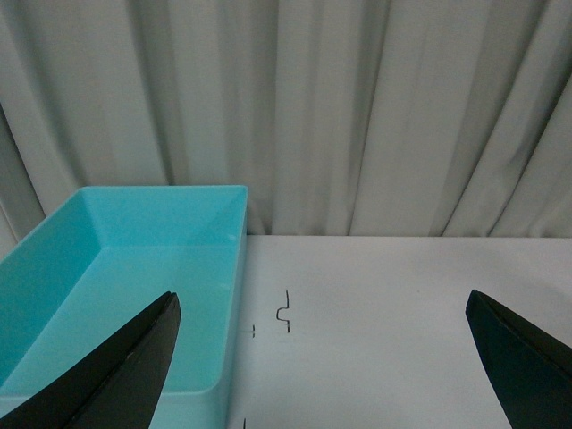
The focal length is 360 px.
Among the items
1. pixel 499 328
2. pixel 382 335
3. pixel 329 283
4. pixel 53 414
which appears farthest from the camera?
pixel 329 283

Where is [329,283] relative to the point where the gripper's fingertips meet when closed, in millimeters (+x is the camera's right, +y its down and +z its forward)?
(51, 67, 390)

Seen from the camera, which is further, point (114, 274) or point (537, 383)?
point (114, 274)

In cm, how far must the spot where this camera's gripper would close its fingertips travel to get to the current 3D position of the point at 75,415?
6.2

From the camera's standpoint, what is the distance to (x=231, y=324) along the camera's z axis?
32.2cm

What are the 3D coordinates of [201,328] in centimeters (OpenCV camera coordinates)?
(-9.9, 12.7, 41.7)

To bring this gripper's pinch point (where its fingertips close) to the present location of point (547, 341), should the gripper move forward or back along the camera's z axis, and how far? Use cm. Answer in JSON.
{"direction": "back", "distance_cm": 2.4}

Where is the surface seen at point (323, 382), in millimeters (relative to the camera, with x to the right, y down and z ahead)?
(40, 168, 368)

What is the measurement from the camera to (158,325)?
0.085 meters

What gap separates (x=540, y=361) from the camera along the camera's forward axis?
75 mm

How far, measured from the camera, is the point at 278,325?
1.407ft

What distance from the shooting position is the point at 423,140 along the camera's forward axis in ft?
1.595

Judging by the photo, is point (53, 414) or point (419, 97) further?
point (419, 97)

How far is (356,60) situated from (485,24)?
14.9cm

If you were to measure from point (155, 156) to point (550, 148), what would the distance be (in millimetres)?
548

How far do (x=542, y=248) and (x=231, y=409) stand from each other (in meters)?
0.535

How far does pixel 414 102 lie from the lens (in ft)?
1.490

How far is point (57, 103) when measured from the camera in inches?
18.64

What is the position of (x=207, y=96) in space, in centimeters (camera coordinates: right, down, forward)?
(-10.0, -15.8, 45.5)

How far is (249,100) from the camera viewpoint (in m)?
0.474

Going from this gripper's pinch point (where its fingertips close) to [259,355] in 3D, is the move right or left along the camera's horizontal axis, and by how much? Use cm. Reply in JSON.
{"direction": "left", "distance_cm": 3.8}

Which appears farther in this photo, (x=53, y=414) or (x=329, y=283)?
(x=329, y=283)

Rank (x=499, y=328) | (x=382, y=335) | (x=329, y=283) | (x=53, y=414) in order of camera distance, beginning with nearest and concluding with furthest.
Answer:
(x=53, y=414), (x=499, y=328), (x=382, y=335), (x=329, y=283)

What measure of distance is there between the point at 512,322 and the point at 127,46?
1.535ft

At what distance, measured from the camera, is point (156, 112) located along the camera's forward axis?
0.476 m

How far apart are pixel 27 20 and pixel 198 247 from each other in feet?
1.158

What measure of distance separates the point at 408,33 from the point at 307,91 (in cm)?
13.4
